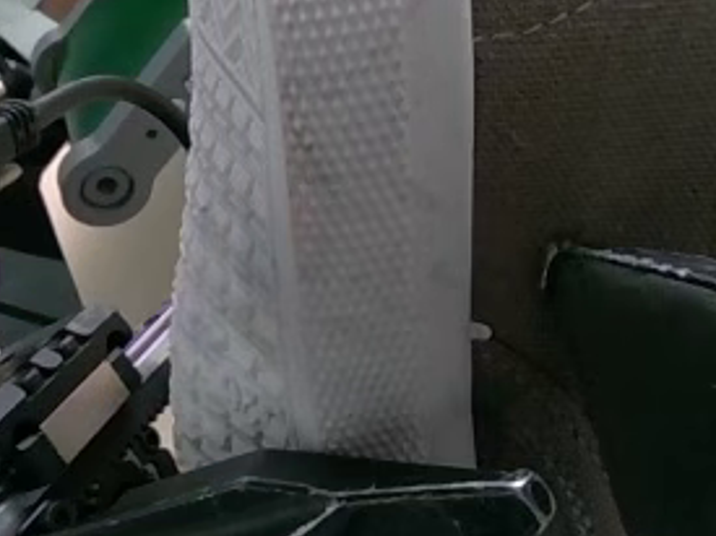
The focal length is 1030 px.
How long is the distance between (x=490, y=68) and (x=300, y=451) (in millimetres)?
45

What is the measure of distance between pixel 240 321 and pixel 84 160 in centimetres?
29.8

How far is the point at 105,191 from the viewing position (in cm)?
40.7

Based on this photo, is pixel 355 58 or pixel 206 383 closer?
pixel 355 58

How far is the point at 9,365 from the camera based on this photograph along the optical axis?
0.171 metres

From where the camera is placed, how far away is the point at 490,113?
0.364ft

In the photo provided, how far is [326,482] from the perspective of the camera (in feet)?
0.345

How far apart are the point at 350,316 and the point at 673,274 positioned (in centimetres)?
3.0

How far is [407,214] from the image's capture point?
9.8 cm

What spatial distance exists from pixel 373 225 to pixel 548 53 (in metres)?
0.029

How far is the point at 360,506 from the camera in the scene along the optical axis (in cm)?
10.4

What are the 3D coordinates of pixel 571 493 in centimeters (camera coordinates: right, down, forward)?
(2.2, 2.4, 11.5)

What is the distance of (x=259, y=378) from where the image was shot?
0.371 feet

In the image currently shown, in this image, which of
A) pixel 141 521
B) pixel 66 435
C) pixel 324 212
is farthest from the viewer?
pixel 66 435

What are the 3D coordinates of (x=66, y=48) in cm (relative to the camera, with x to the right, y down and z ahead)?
(-12.3, -9.4, 41.6)

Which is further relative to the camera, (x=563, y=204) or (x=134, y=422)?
(x=134, y=422)

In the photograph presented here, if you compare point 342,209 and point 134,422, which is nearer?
point 342,209

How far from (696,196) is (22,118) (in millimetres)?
130

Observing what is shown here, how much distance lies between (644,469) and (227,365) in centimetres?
4.8

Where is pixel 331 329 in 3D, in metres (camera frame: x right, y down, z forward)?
(-0.003, 0.006, 0.103)

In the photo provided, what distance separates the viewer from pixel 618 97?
10.7cm

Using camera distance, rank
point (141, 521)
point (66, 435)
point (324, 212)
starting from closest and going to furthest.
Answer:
point (324, 212), point (141, 521), point (66, 435)

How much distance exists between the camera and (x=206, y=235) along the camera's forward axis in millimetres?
111
